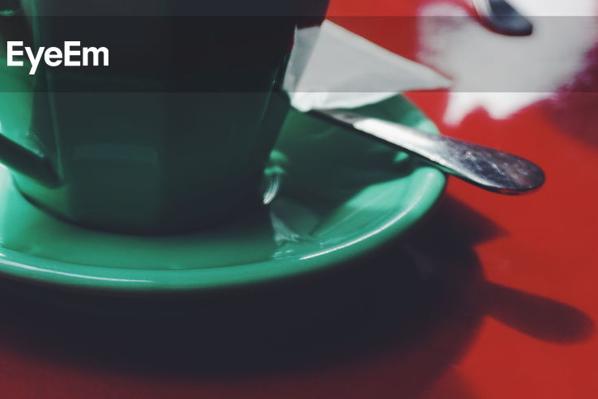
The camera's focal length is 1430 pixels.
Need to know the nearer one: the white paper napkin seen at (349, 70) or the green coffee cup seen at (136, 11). green coffee cup
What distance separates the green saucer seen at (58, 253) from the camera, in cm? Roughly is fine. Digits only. 32
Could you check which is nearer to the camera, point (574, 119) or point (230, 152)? point (230, 152)
